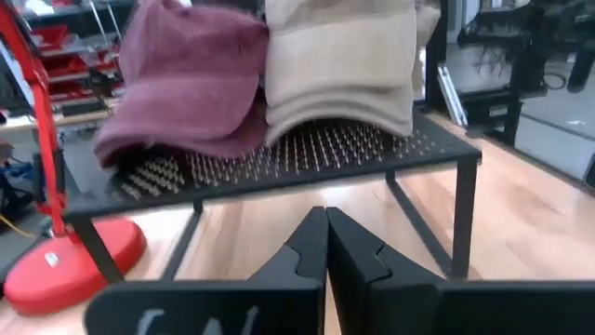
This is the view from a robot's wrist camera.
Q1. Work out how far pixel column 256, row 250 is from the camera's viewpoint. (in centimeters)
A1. about 36.6 cm

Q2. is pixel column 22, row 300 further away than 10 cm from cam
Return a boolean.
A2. true

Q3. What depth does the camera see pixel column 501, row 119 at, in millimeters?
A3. about 750 mm

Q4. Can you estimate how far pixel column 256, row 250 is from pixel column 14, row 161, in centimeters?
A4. about 386.2 cm

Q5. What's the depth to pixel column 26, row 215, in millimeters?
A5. about 2528 mm

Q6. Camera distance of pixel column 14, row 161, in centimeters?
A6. about 299.7 cm

